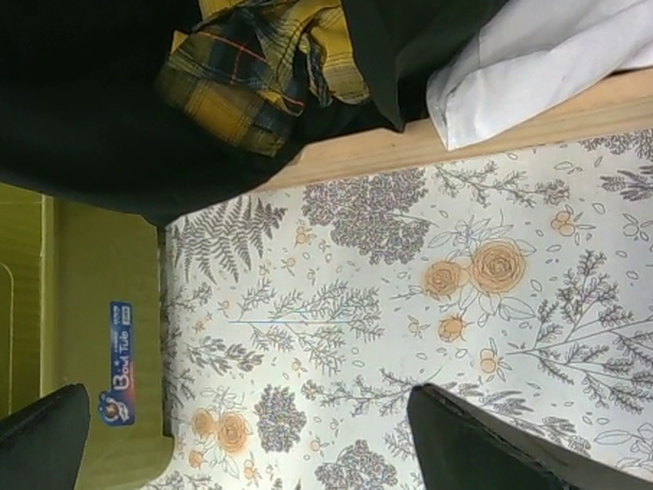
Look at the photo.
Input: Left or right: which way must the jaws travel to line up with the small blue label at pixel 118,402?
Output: Left.
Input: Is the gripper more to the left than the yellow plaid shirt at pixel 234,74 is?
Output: Nope.
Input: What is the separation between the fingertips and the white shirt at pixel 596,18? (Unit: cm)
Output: 30.0 centimetres.
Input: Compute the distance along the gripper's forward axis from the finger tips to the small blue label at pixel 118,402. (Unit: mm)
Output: 199 millimetres.
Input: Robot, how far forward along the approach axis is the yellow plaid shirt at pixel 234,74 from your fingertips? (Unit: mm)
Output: 339 millimetres.
